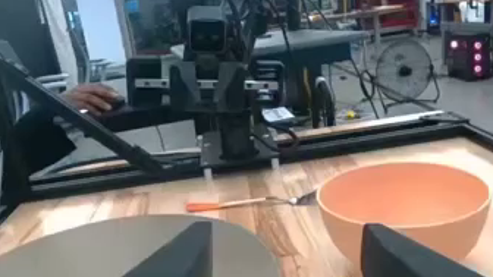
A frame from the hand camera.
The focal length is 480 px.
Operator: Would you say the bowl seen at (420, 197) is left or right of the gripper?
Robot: That's right.
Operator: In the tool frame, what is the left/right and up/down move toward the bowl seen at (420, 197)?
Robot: The gripper should go 16.5 centimeters to the right and 15.0 centimeters down.
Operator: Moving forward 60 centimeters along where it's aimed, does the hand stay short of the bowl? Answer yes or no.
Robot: no
